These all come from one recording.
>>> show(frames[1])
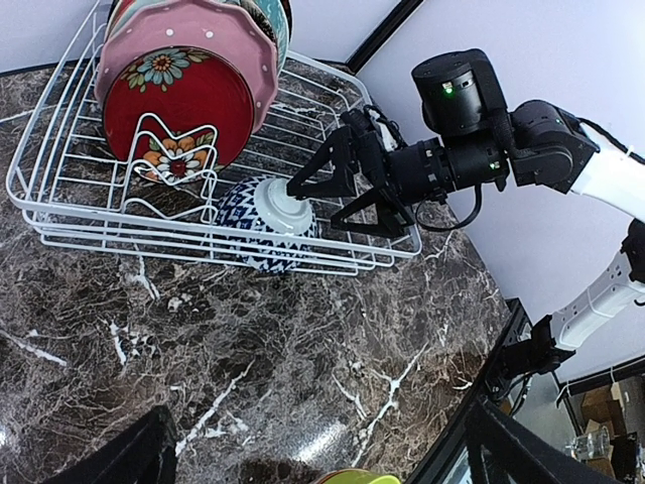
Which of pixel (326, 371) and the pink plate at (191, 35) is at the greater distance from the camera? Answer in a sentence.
Depth comparison of pixel (326, 371) and the pink plate at (191, 35): the farther is pixel (326, 371).
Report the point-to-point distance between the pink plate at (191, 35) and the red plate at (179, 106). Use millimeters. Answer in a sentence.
The estimated distance from the red plate at (179, 106) to the pink plate at (191, 35) is 75 millimetres.
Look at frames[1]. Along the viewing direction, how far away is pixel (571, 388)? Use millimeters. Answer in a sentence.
The range from the camera to pixel (571, 388) is 653 millimetres.
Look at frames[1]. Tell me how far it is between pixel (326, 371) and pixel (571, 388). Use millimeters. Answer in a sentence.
The real-world distance between pixel (326, 371) and pixel (571, 388) is approximately 733 millimetres.
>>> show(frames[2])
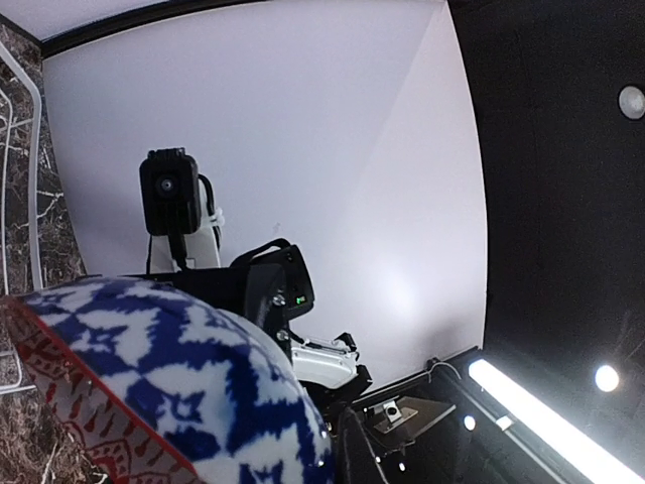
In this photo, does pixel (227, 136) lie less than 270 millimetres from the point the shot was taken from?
No.
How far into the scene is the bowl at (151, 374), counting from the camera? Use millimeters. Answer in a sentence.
In this image, the depth of the bowl at (151, 374) is roughly 53 millimetres.
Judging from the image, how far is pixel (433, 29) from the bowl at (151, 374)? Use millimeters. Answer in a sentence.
The direct distance between pixel (433, 29) and the bowl at (151, 374) works out to 917 millimetres.
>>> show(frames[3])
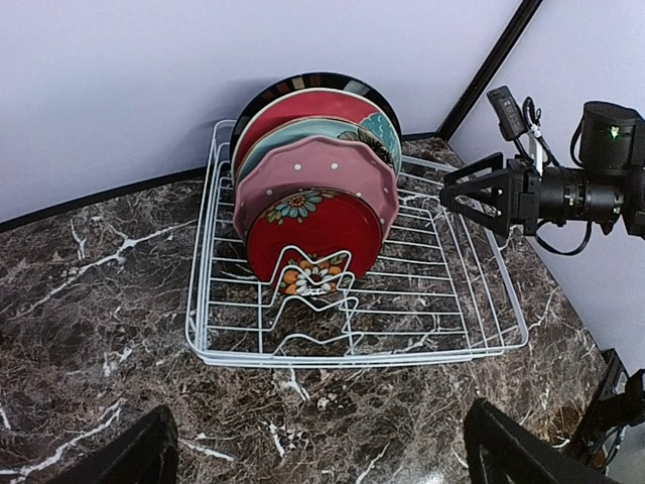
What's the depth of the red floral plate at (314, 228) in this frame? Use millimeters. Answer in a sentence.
Relative to the camera, the red floral plate at (314, 228) sits at a depth of 386 millimetres.
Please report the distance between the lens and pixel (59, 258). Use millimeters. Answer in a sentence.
By my estimate, pixel (59, 258) is 366 millimetres from the camera.
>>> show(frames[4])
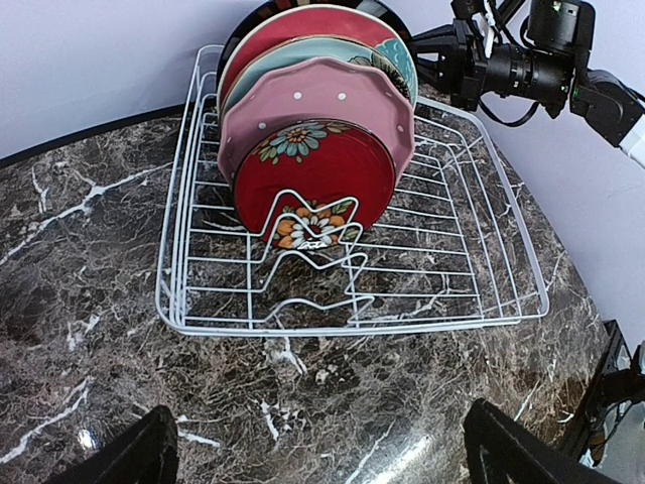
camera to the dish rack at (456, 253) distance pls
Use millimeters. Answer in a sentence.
From the viewpoint of this photo, the dish rack at (456, 253) is 474 millimetres away.
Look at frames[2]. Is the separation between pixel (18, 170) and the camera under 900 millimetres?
Yes.
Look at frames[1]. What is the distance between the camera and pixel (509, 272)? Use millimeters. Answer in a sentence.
Pixel (509, 272) has a depth from the camera of 735 millimetres.
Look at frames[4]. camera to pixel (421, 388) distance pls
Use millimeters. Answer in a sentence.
From where the picture was taken, pixel (421, 388) is about 363 millimetres away.
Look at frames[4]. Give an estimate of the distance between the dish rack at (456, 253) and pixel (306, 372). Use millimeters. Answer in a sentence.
Going straight from the dish rack at (456, 253) to pixel (306, 372) covers 282 millimetres.
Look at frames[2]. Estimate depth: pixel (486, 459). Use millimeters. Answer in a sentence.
Relative to the camera, pixel (486, 459) sits at a depth of 2994 millimetres.
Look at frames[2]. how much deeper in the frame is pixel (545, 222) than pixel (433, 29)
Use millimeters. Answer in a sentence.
The additional distance from the camera to pixel (545, 222), beyond pixel (433, 29), is 1726 millimetres.
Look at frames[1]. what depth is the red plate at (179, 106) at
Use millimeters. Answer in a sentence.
The red plate at (179, 106) has a depth from the camera of 310 millimetres.
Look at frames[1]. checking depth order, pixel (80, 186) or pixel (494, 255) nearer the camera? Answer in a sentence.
Measured from the camera, the closer of pixel (80, 186) and pixel (494, 255) is pixel (80, 186).
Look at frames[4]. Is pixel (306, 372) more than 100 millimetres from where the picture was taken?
Yes.
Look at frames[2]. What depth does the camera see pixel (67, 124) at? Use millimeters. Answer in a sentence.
Measured from the camera, pixel (67, 124) is 550 millimetres away.
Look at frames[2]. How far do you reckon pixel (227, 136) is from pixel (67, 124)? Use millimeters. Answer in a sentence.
The distance of pixel (227, 136) from pixel (67, 124) is about 346 millimetres.
